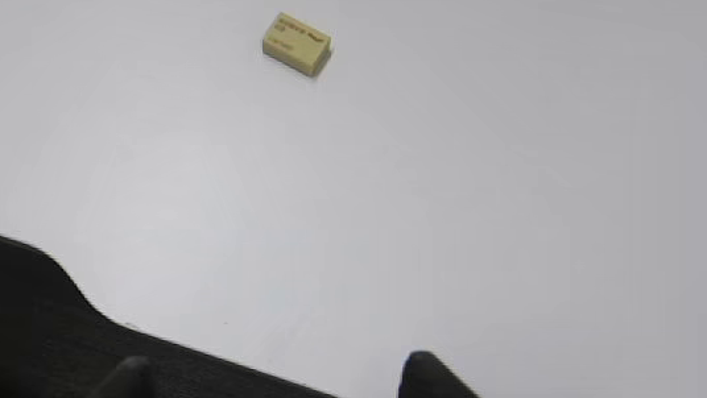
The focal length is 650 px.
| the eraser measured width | 0.9 inches |
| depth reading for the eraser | 13.7 inches |
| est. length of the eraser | 1.3 inches |
